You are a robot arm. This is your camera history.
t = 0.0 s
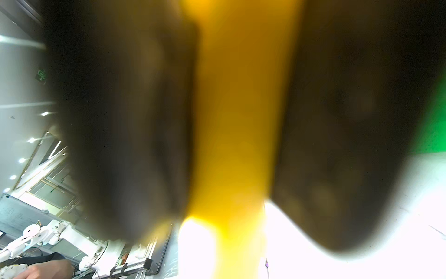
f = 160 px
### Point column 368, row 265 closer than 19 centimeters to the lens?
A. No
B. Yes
A

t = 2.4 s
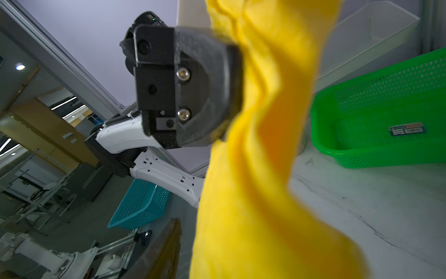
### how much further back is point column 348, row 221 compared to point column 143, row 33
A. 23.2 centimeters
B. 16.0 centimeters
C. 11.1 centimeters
A

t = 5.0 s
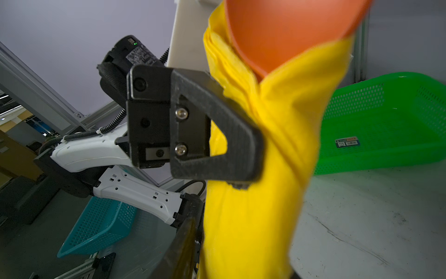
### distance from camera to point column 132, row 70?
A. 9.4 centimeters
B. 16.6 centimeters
A

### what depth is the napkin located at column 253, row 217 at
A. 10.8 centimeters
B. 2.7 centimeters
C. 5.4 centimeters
C

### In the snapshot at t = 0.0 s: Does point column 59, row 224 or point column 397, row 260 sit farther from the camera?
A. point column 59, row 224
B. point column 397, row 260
A

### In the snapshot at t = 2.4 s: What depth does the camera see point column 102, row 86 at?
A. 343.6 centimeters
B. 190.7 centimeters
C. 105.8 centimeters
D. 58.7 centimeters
D

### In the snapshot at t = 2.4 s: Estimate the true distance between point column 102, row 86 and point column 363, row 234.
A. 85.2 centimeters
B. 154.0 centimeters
A

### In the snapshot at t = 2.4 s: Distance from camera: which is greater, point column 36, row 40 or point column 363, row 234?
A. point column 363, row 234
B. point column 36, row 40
B

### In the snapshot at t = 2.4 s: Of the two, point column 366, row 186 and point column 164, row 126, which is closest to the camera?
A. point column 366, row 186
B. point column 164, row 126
B

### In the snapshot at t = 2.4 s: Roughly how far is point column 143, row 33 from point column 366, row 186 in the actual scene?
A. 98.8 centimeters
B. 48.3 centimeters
B

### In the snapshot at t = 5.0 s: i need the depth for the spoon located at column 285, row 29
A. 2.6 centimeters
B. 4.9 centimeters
B

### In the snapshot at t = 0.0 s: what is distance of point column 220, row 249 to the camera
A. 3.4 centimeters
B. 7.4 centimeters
B

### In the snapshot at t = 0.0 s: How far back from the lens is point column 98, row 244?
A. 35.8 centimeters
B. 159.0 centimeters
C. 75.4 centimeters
C

